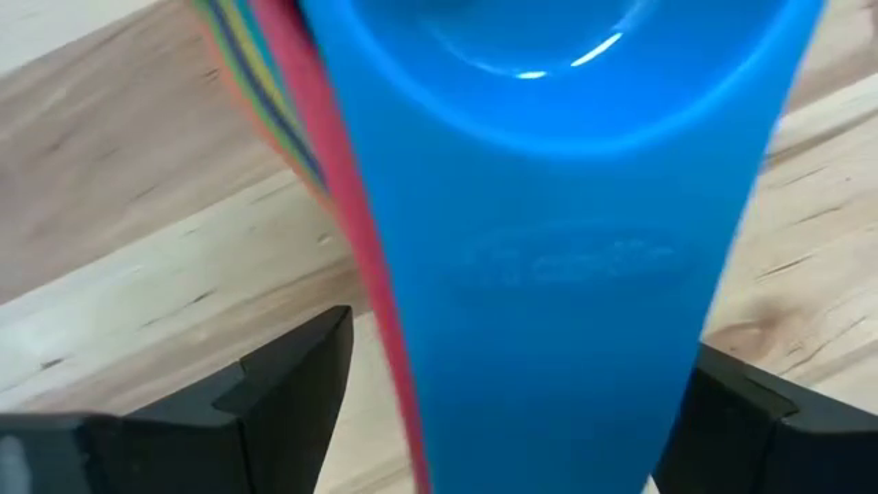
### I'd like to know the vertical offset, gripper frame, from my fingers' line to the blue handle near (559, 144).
Up: 2.0 inches.

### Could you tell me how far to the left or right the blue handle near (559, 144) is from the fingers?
Right: 0.1 inches.

